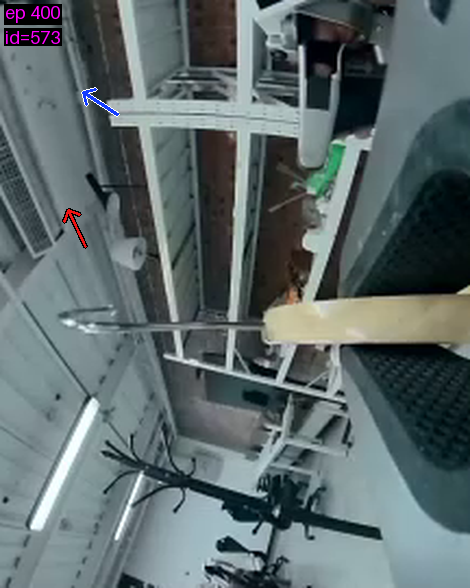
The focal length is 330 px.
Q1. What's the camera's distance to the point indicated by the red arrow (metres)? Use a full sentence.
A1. The photo places the point indicated by the red arrow at a depth of 1.97 m.

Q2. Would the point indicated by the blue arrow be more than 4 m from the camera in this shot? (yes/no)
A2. No

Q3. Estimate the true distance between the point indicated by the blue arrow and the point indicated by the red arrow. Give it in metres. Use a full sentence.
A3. A string stretched from the point indicated by the blue arrow to the point indicated by the red arrow would measure 0.75 m.

